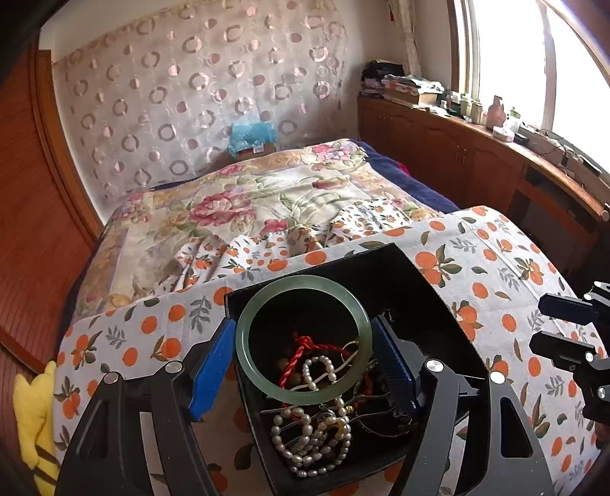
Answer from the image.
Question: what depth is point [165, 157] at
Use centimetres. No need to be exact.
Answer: Measured from the camera, point [165, 157] is 148 cm away.

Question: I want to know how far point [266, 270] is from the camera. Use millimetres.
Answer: The camera sees point [266, 270] at a depth of 229 mm.

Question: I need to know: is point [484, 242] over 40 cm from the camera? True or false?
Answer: false

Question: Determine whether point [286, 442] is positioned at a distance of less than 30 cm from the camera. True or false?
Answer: true

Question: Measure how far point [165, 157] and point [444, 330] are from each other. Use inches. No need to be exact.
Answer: From point [165, 157] to point [444, 330] it is 78 in.

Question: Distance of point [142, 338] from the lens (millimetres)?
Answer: In this image, the depth of point [142, 338] is roughly 182 mm.

